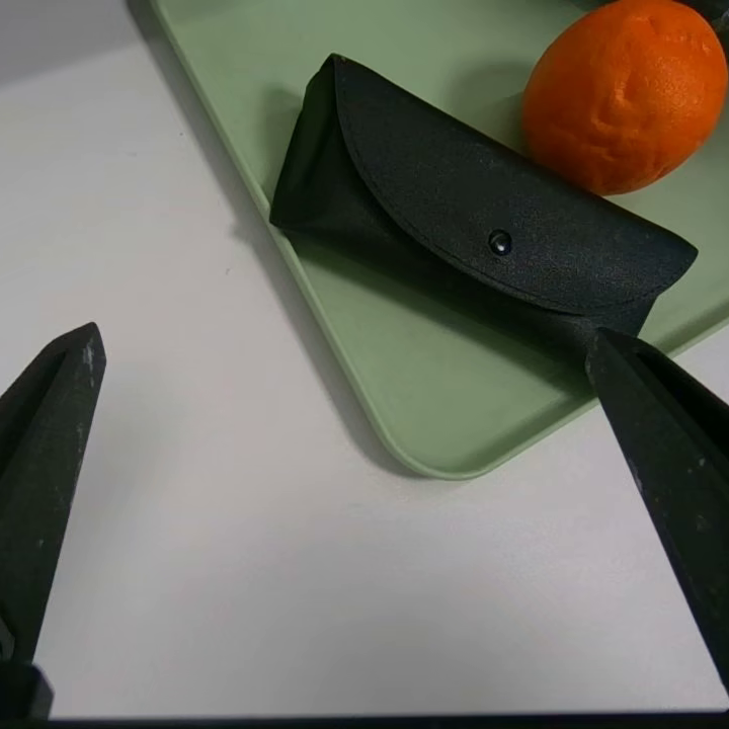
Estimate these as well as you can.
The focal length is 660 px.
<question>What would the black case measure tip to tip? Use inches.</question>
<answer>6.2 inches</answer>
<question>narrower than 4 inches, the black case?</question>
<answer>Yes</answer>
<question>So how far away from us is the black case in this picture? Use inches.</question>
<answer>9.5 inches</answer>
